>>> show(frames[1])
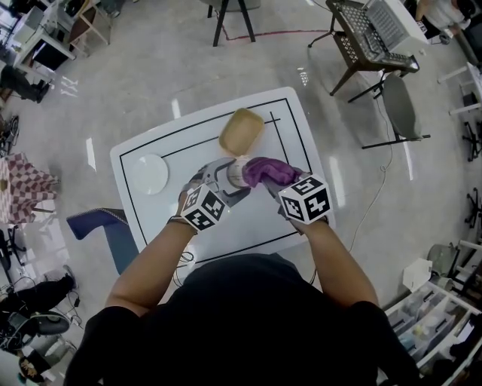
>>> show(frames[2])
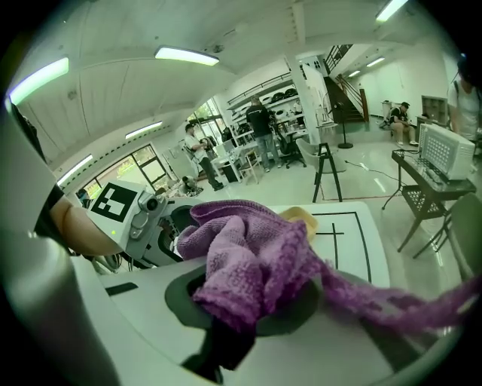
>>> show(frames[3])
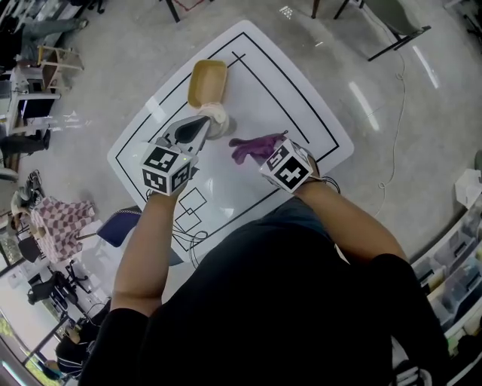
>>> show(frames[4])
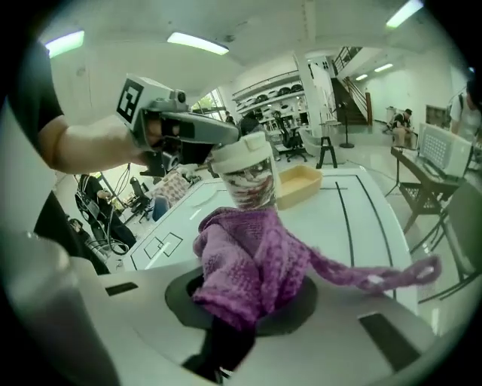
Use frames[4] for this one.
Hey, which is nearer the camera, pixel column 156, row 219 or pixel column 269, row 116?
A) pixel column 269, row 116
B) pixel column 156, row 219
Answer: B
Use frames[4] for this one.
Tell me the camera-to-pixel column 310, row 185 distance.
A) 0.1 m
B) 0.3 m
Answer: B
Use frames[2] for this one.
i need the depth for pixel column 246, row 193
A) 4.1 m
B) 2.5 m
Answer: B
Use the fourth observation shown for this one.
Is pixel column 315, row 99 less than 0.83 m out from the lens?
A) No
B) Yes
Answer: A
